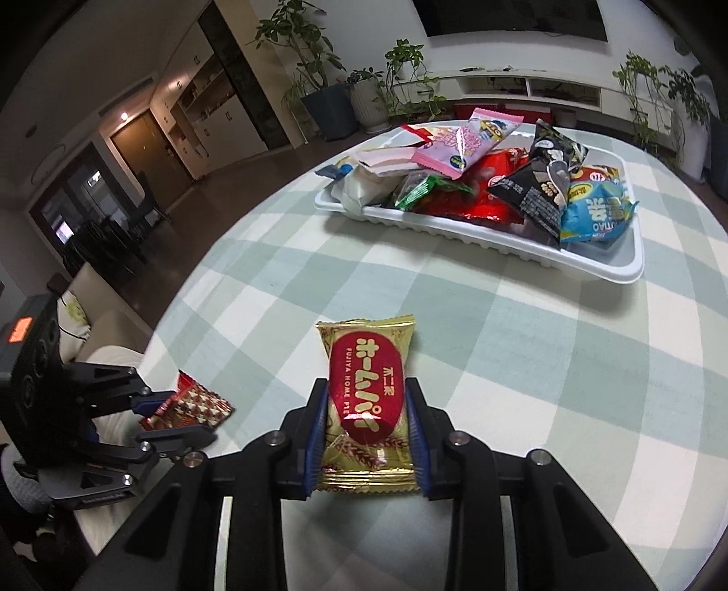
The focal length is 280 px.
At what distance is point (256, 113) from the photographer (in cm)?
250.2

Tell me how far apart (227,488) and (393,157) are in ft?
0.72

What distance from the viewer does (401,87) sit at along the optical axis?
1621 mm

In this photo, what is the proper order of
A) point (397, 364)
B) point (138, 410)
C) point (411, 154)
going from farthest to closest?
point (411, 154), point (138, 410), point (397, 364)

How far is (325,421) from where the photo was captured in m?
0.10

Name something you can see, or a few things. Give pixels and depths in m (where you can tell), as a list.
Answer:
- red oval label (367, 395): 0.099 m
- white tray (478, 241)

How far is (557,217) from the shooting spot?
0.13 meters

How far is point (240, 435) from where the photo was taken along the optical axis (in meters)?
0.16

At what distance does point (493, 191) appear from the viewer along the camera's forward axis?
0.14 metres

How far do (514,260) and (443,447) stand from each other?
14.6cm

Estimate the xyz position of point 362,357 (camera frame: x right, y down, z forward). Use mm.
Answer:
(-1, 18, 111)

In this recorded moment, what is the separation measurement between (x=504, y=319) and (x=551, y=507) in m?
0.12

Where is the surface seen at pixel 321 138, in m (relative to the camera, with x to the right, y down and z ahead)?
(-0.483, -1.868, 2.526)

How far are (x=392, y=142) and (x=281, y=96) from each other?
3.03 meters

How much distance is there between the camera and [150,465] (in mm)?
105

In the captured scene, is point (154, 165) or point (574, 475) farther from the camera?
point (154, 165)

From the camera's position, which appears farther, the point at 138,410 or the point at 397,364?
the point at 138,410

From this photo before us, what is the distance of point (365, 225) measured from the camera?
24.4 centimetres
